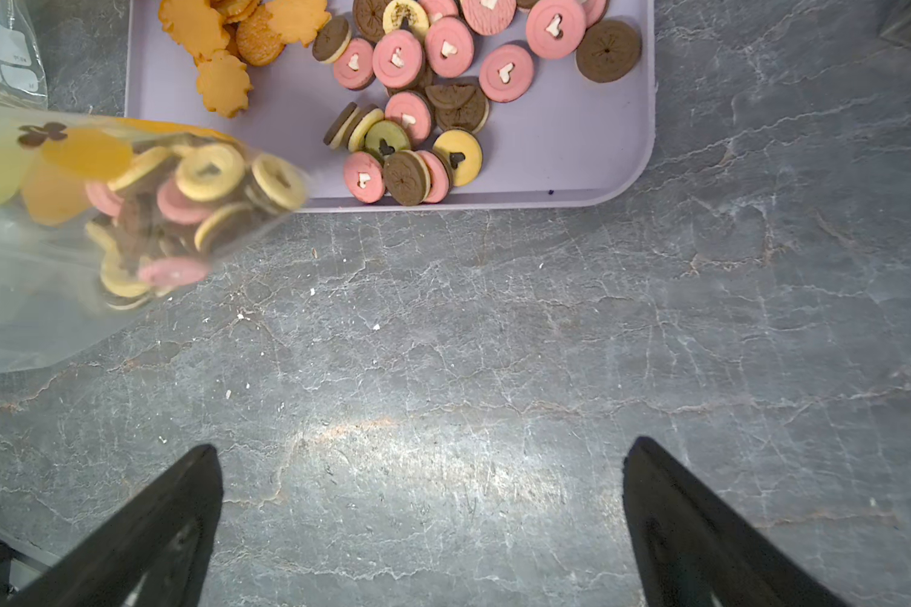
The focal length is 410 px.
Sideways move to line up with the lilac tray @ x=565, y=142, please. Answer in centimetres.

It comes to 8.3 centimetres to the right.

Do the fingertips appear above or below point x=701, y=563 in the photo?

In the photo, the fingertips are above point x=701, y=563.

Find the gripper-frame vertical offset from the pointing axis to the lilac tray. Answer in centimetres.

Jog 3.3 centimetres up.

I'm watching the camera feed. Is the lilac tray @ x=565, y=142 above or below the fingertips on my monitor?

The lilac tray @ x=565, y=142 appears above the fingertips in the image.

